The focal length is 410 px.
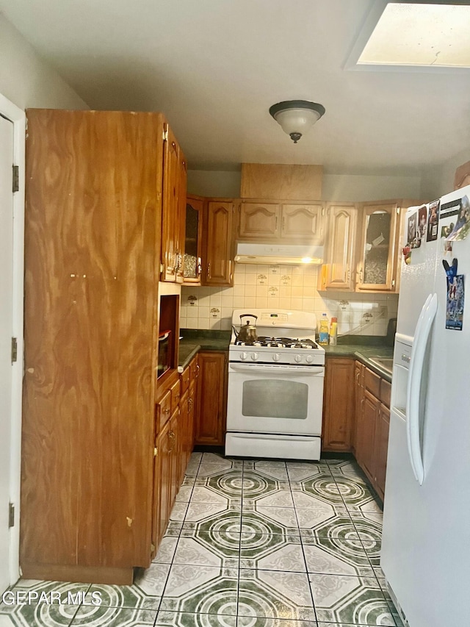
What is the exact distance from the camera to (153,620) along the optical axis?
1.69 meters

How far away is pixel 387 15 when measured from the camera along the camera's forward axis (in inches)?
57.0

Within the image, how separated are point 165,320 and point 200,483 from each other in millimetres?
1203

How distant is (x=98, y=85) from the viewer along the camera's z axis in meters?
2.19

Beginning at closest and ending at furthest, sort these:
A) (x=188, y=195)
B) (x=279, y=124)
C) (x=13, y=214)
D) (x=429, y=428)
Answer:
1. (x=429, y=428)
2. (x=13, y=214)
3. (x=279, y=124)
4. (x=188, y=195)

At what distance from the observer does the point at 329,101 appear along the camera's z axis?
88.8 inches

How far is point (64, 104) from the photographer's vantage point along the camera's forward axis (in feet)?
7.16

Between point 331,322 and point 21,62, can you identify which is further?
point 331,322

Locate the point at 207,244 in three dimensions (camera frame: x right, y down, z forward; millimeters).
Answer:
(-234, -588, 3486)

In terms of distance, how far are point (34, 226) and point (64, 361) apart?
0.61m

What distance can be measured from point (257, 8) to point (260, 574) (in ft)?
7.99

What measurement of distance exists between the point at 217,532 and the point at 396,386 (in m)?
1.33

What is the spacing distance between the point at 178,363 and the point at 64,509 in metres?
1.04

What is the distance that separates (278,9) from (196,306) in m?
2.60

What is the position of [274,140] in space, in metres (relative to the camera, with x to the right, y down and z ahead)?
(0.28, -1.21, 2.88)

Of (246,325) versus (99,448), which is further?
(246,325)

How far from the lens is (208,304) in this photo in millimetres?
3820

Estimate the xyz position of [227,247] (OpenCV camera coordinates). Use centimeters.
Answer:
(-7, -56, 349)

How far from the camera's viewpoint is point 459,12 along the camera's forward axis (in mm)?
1425

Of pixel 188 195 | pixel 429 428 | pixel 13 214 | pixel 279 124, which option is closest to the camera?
pixel 429 428

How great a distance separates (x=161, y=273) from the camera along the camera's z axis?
1.86m

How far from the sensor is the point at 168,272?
6.62 feet

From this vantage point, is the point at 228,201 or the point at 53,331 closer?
the point at 53,331
